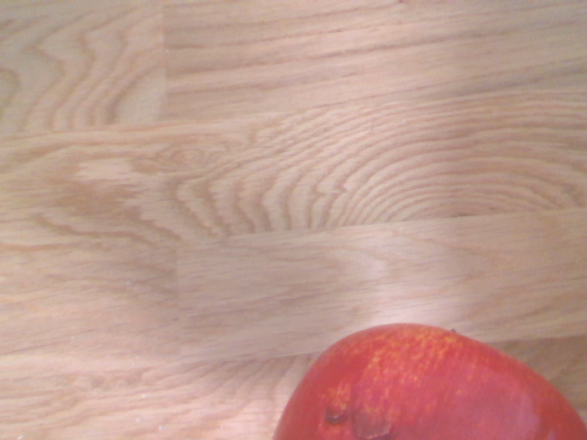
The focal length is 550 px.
Please report the distance between the lens and pixel column 46, row 39. Report lengths in metres.
Answer: Approximately 0.219 metres.
Find the distance between pixel column 115, row 47 and the camera. Report lengths in metres.
Answer: Approximately 0.219 metres.
In the actual world, pixel column 536, row 307 is how far from pixel column 492, row 39? Report lengths in metres.
Answer: Approximately 0.103 metres.
Please report the distance between the lens and pixel column 268, row 253. Report lengths in metres.
Answer: Approximately 0.212 metres.
How far is pixel column 104, row 33 located from pixel column 46, row 39? Report lengths in metres.
Answer: Approximately 0.023 metres.
Determine whether pixel column 536, row 307 is positioned at a distance of less than 0.1 metres from the camera. (Y/N)
Answer: N.
How far away does pixel column 276, row 82 sit from the point where this was shot? Report lengths in metres.
Answer: Approximately 0.217 metres.
